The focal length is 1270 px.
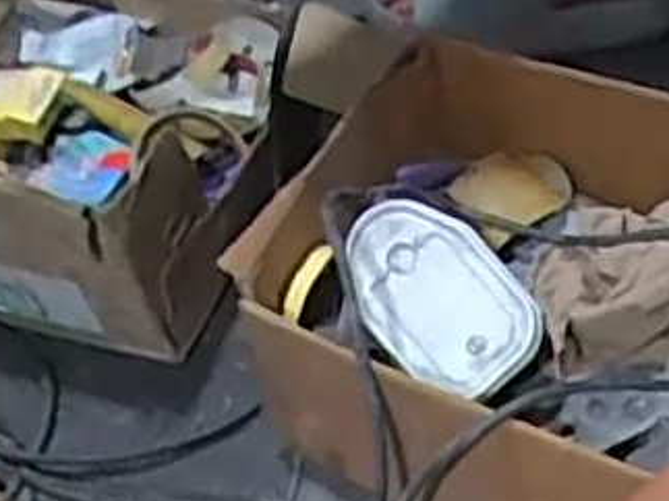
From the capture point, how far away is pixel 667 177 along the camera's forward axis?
841 mm

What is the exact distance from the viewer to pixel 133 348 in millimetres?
919

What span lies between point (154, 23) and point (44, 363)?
0.318 metres

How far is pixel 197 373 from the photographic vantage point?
0.922 metres

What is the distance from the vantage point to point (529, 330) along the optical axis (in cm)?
77.1

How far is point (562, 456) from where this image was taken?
66.7 cm

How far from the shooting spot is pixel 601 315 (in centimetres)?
78.1

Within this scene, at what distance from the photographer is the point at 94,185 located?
96.3cm

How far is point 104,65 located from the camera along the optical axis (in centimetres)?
105.1

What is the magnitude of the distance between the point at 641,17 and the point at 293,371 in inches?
17.40

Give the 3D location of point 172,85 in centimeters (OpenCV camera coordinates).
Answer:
(-12.0, -12.5, 99.0)

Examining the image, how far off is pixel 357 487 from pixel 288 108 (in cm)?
28.3

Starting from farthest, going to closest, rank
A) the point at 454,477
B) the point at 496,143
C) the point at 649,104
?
the point at 496,143
the point at 649,104
the point at 454,477

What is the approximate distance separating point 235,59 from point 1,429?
339mm

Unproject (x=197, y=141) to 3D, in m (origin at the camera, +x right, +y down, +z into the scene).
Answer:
(-0.101, -0.082, 0.986)

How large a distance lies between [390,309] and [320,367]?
0.078m

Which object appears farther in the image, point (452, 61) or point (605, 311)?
point (452, 61)

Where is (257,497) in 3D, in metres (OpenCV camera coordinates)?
(-0.047, 0.159, 0.837)

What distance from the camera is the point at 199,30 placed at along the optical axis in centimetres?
108.5

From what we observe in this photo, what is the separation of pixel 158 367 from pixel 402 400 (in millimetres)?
252

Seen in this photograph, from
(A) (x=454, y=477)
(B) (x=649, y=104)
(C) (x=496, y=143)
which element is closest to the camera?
(A) (x=454, y=477)

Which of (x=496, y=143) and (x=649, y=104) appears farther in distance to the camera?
(x=496, y=143)

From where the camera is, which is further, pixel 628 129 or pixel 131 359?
pixel 131 359
